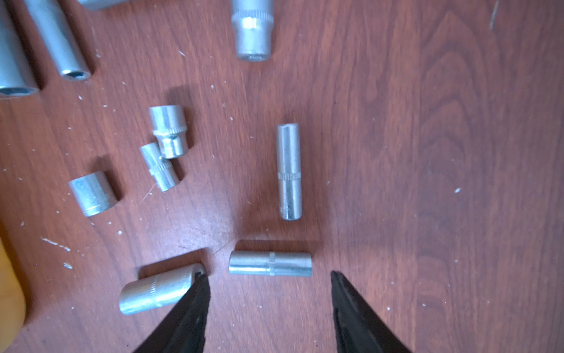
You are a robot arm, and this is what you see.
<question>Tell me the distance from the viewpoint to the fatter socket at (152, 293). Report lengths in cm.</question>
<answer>Around 11.1 cm</answer>
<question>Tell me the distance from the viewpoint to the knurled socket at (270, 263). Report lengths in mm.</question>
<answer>Around 108 mm</answer>
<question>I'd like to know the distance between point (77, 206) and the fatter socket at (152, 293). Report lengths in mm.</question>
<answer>Around 67 mm</answer>
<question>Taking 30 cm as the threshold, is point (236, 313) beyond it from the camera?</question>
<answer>No</answer>
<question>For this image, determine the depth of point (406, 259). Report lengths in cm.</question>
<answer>Around 11.3 cm</answer>
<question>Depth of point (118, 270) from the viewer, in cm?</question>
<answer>Around 12.6 cm</answer>
